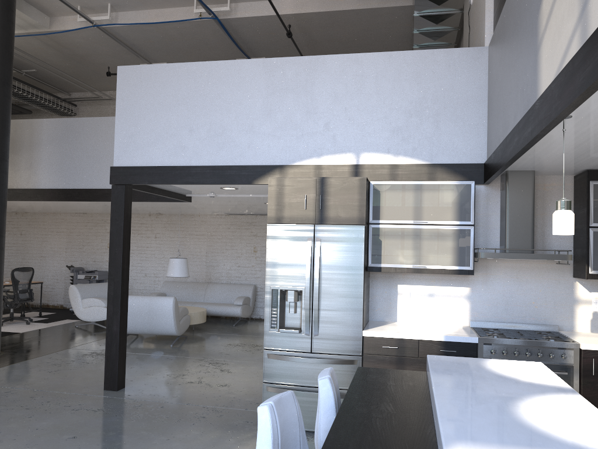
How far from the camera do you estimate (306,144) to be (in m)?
5.17

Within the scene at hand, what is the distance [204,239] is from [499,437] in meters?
10.4

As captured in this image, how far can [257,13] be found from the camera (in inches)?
319

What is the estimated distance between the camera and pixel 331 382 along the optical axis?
2.49 m

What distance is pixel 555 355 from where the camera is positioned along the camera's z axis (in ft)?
13.2

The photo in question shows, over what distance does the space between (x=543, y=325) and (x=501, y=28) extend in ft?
8.37

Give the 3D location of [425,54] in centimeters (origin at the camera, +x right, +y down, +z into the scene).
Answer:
(121, -171, 496)

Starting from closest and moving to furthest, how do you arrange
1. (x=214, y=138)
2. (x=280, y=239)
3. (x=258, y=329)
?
(x=280, y=239), (x=214, y=138), (x=258, y=329)

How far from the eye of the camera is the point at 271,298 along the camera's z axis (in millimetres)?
4493

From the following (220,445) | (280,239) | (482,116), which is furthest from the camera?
(482,116)

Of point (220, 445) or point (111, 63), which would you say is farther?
point (111, 63)

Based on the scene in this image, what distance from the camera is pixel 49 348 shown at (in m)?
7.62

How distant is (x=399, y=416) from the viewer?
2141mm

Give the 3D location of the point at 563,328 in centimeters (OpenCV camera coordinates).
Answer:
(237, 86, 463)

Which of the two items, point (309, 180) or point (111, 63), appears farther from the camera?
point (111, 63)

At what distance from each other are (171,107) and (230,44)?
14.1 ft

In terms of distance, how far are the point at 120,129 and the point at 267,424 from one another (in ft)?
14.6

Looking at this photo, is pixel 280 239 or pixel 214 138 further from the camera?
pixel 214 138

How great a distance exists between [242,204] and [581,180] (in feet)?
18.0

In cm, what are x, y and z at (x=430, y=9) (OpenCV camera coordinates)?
(182, -308, 717)

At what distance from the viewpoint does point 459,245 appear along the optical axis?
14.8 ft

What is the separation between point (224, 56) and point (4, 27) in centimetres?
385

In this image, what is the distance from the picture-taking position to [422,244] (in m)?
4.57
